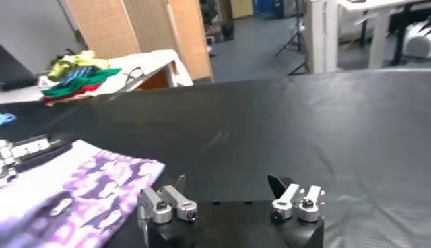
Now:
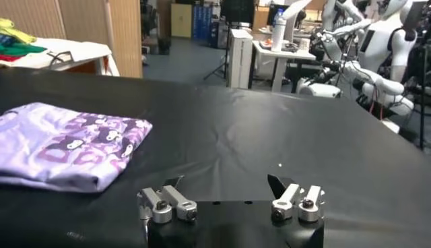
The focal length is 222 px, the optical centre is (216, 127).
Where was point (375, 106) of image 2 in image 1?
out of view
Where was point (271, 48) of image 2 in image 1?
[365, 0]
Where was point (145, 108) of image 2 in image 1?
[219, 127]
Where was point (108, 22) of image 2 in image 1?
[171, 24]
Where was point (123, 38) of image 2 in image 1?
[188, 35]
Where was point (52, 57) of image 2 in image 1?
[127, 76]
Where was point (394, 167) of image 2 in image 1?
out of view
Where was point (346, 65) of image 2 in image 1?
out of view
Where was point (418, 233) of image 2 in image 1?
out of view
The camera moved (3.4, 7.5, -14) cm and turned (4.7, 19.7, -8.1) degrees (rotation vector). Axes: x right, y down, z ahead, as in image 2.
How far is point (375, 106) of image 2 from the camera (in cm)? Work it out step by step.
Same point in image 1: out of view, so can't triangulate
Depth by eye ~ 181.9 cm
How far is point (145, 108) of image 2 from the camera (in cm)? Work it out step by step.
Same point in image 1: (219, 127)
Lens distortion: small
Corrected for the turn = (219, 127) rotated by (-4.7, -19.7, 8.1) degrees = (139, 141)
Parallax in y = 141 - 108 = 33 px
Pixels from centre = 141 - 127 = 14 px
Depth = (focal length * move down - pixels from centre * move ahead) / parallax = (222 * 7.5 - 14 * (-14)) / 33 = (1665 - (-196)) / 33 = 1861 / 33 = 56.4 cm
